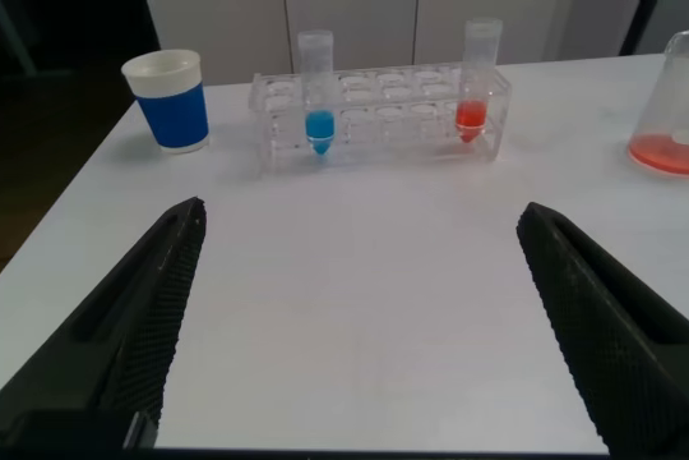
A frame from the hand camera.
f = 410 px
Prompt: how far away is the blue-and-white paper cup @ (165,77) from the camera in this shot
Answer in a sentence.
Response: The blue-and-white paper cup @ (165,77) has a depth from the camera of 39.5 centimeters.

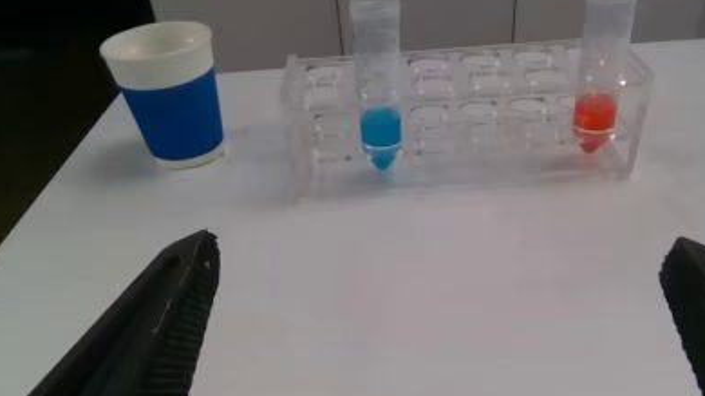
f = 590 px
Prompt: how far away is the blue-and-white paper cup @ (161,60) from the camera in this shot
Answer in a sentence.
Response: The blue-and-white paper cup @ (161,60) has a depth from the camera of 39.5 centimeters.

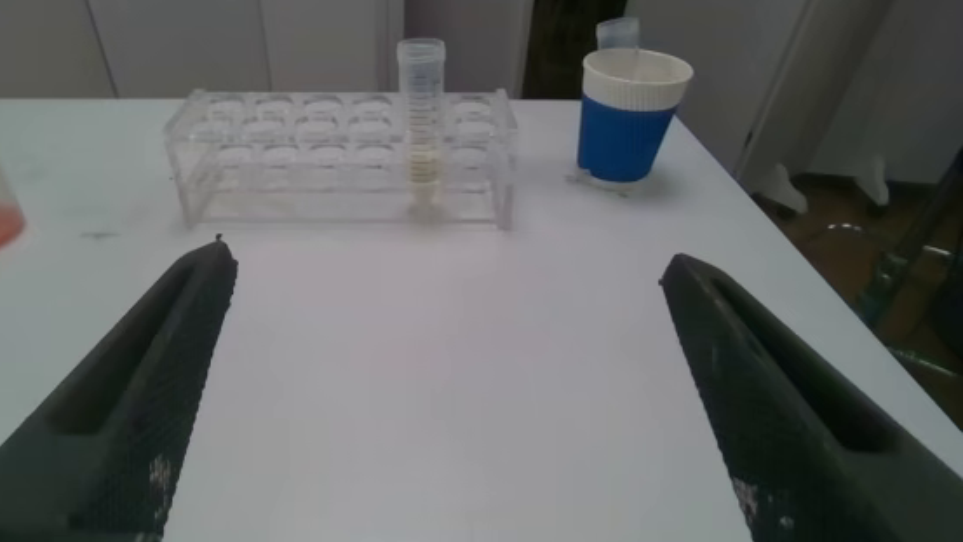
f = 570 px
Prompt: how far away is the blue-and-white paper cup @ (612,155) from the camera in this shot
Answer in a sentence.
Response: The blue-and-white paper cup @ (612,155) has a depth from the camera of 43.8 centimeters.

